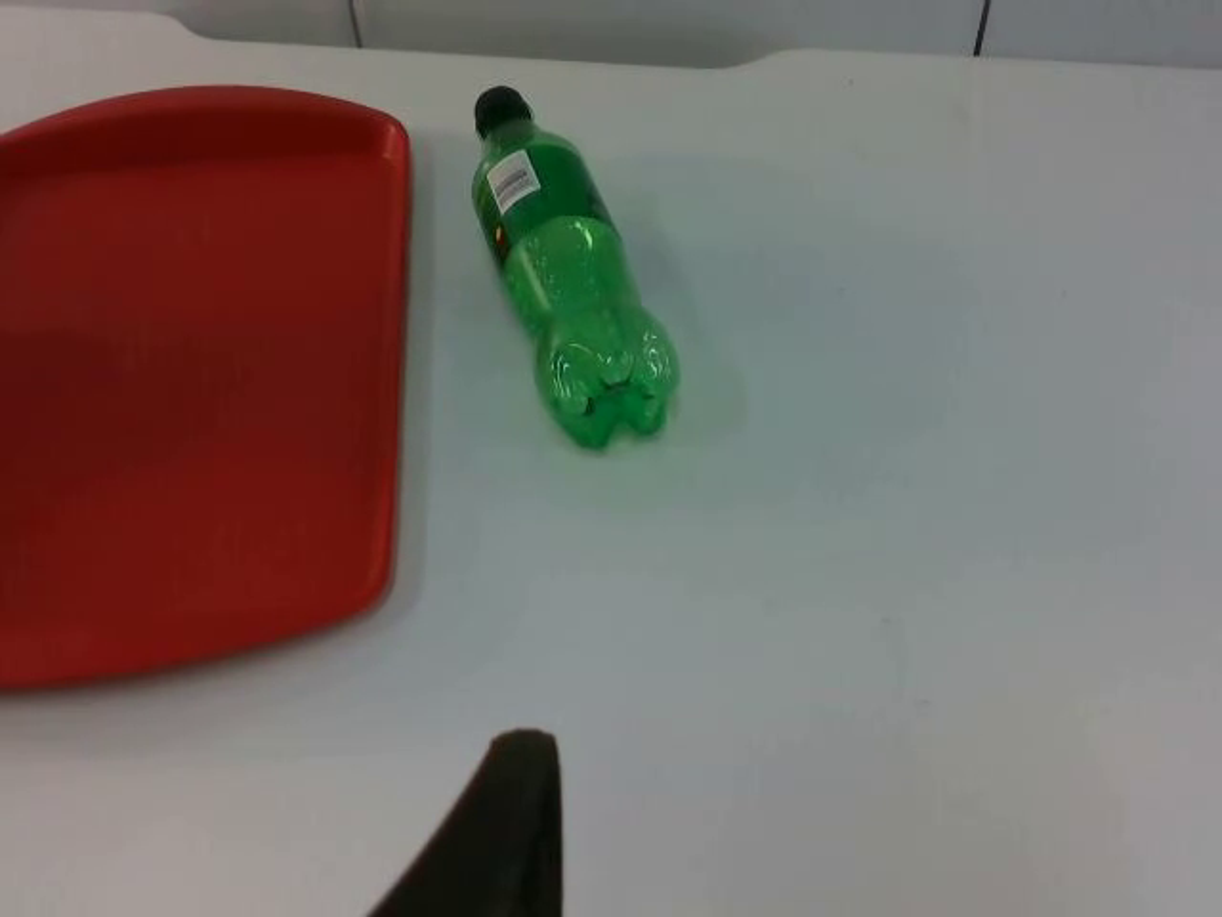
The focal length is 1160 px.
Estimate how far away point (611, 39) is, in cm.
74.7
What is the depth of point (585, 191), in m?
0.547
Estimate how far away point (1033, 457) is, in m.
0.503
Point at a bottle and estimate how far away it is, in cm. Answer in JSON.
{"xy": [604, 354], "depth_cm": 48.7}
